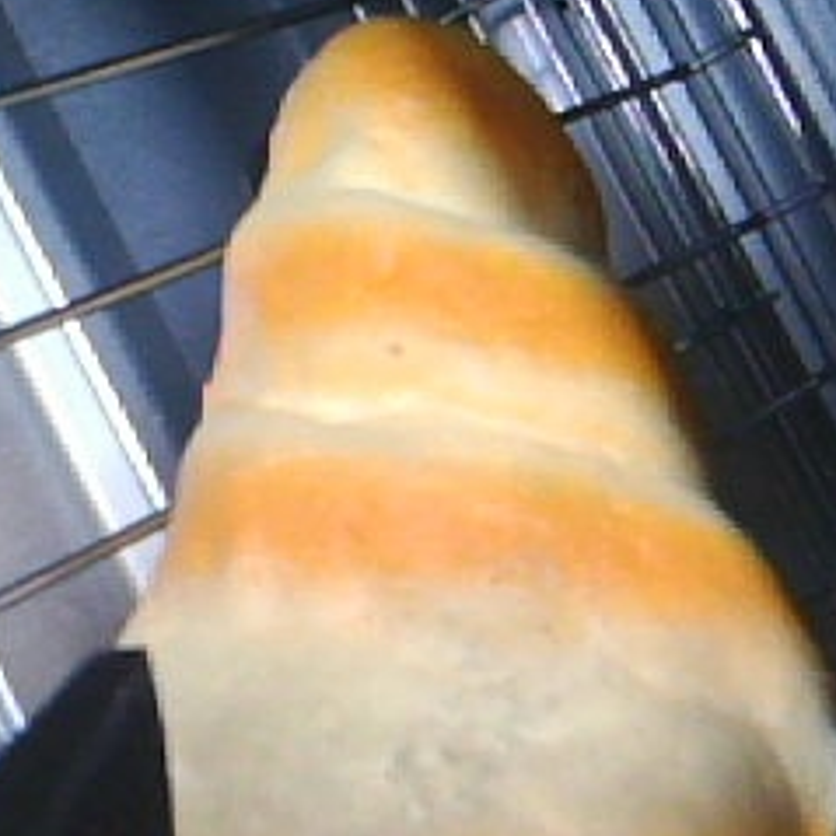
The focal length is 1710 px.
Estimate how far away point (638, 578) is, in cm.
15.1
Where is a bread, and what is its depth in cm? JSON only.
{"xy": [505, 753], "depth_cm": 14.1}
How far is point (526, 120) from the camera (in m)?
0.185
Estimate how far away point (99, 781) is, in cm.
9.4
